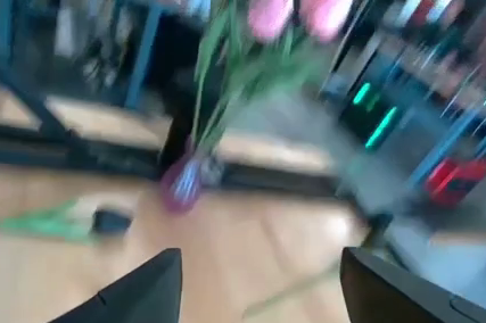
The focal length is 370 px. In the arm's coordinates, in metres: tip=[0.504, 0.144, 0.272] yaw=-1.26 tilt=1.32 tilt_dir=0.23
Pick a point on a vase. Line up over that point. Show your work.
Vase: pixel (182, 182)
Spot straight below the gripper: below the picture
Gap right in the picture ~ -0.009 m
Gap up in the picture ~ 0.349 m
Picture right, in the arm's axes = (cos(yaw), sin(yaw)) = (cos(-1.26), sin(-1.26)) = (0.306, -0.952)
Picture up, in the arm's axes = (-sin(yaw), cos(yaw)) = (0.952, 0.306)
Move = gap right * picture right + gap up * picture up = -0.009 * (0.306, -0.952) + 0.349 * (0.952, 0.306) = (0.329, 0.115) m
New position = tip + move = (0.504, 0.144) + (0.329, 0.115) = (0.833, 0.259) m
Distance to move = sqrt(0.329**2 + 0.115**2) = 0.349 m
Already lined up (within 0.02 m)? 0.349 >= 0.02, so no
